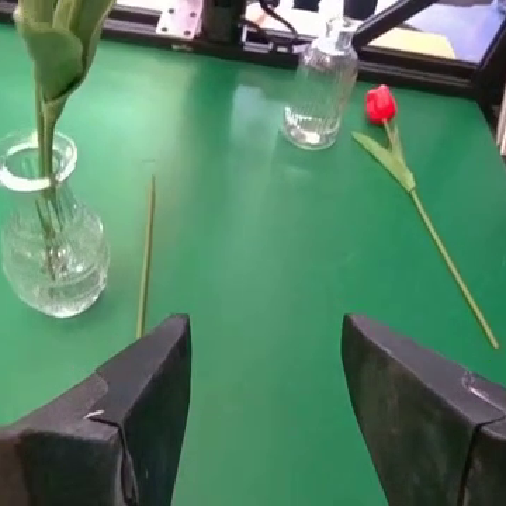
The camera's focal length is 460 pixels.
Please say distance from gripper finger tip until the leaf located at (399, 173).
(1) 204 millimetres
(2) 95 millimetres
(3) 441 millimetres
-> 3
What lateral offset separates the flower stem located at (415, 198) from the gripper's fingertips?
(1) right 188 millimetres
(2) left 188 millimetres
-> 1
600 millimetres forward along the gripper axis — would that still leave it short of the flower stem located at (415, 198)?
(1) No
(2) Yes
-> 1
